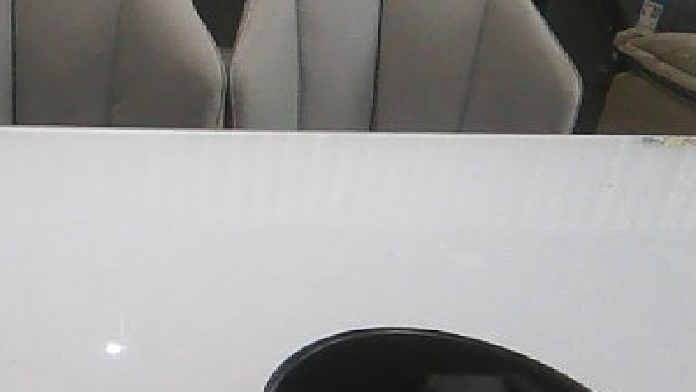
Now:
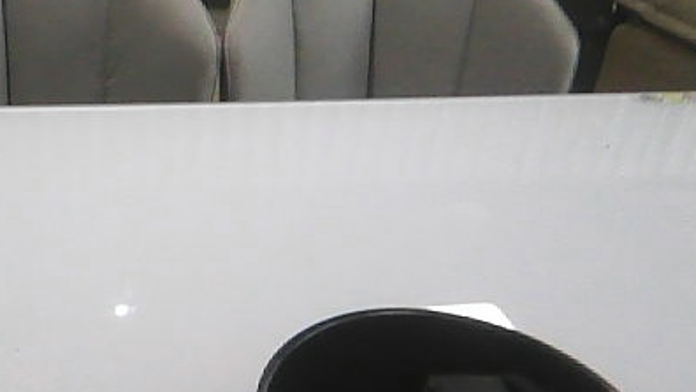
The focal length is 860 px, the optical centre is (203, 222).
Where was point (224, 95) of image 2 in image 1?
[228, 124]
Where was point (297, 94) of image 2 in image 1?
[301, 125]
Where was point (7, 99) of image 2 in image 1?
[13, 120]
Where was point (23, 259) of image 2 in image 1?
[23, 273]
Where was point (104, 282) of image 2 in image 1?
[104, 298]
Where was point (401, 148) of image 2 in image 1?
[404, 179]
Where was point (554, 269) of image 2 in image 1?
[556, 302]
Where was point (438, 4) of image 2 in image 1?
[442, 42]
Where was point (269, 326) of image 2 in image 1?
[269, 347]
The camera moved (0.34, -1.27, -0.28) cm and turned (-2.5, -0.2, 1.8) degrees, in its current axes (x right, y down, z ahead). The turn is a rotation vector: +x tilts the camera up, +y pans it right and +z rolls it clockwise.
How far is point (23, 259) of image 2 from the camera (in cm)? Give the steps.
In image 1: (23, 273)
Lens distortion: small
Without the rotation = (23, 273) rotated by (2.5, 0.2, -1.8) degrees = (28, 241)
Parallax in y = 241 - 259 = -18 px
Pixels from centre = 241 - 222 = 19 px
Depth = (focal length * move down - pixels from centre * move ahead) / parallax = (860 * (-1.27) - 19 * (-0.28)) / (-18) = (-1092.2 - (-5.32)) / (-18) = -1086.88 / (-18) = 60.4 cm
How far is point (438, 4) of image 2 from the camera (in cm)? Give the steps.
In image 1: (442, 42)
Lens distortion: small
Without the rotation = (442, 42) rotated by (2.5, 0.2, -1.8) degrees = (441, -5)
Parallax in y = -5 - 4 = -9 px, too small to triangulate
Depth by eye: about 117.8 cm
